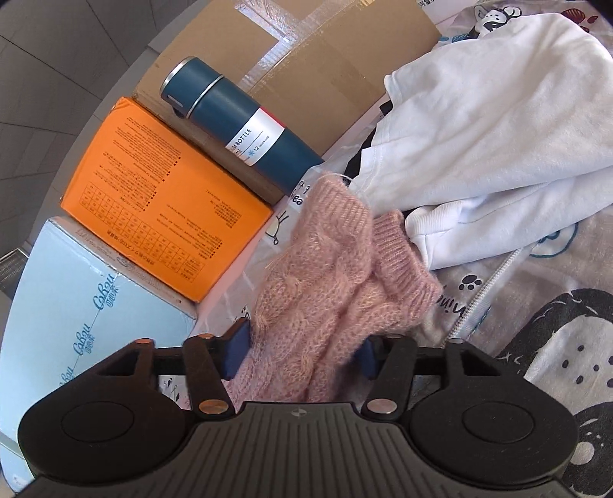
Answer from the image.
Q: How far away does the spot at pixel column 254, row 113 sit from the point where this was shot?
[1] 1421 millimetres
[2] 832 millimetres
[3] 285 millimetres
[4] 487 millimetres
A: 3
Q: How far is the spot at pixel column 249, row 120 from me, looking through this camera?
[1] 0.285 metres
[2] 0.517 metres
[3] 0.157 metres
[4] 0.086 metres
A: 1
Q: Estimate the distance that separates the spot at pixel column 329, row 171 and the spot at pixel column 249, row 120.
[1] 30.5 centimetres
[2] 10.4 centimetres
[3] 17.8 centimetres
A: 2
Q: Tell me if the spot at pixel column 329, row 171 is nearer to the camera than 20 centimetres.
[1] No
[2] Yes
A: 1
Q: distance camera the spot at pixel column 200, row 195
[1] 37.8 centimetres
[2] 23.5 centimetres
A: 1
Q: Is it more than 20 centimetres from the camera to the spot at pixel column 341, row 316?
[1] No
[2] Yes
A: 1
